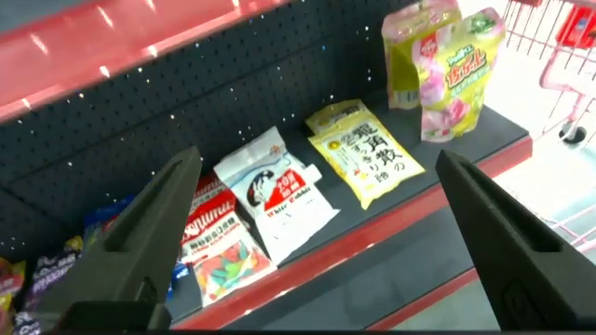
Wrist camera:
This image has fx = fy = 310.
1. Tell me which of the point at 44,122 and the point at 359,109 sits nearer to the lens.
I'd say the point at 44,122.
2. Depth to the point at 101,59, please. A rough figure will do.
The depth is 18 cm.
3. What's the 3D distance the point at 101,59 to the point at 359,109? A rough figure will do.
I'd say 54 cm.
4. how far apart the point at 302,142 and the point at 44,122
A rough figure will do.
About 45 cm apart.
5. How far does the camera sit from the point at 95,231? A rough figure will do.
Looks like 57 cm.
